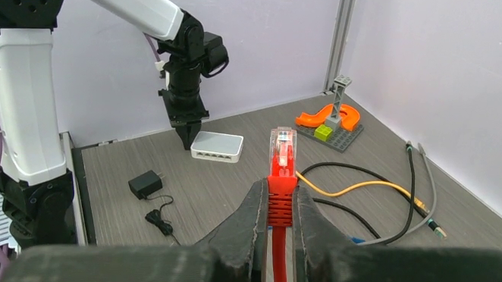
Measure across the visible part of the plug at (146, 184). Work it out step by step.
Real size ≈ 5.3 cm
Edge pixels: (132, 191), (160, 178)
Apparent size = √((160 − 132)² + (191 − 178)²) = 31 px
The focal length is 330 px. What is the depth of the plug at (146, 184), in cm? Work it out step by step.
Depth = focal length × real size / apparent size = 330 × 5.3 / 31 = 56.4 cm
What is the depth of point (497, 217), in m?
0.658
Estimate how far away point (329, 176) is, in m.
0.704
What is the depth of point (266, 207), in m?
0.117
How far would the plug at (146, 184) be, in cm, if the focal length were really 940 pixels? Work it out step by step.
Depth = focal length × real size / apparent size = 940 × 5.3 / 31 = 160.7 cm
